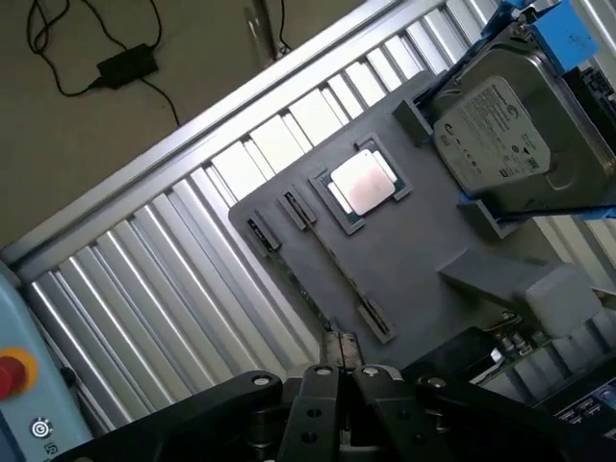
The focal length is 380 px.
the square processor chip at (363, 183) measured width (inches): 2
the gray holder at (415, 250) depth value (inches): 12
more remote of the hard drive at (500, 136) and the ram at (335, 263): ram
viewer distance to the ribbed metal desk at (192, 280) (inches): 13
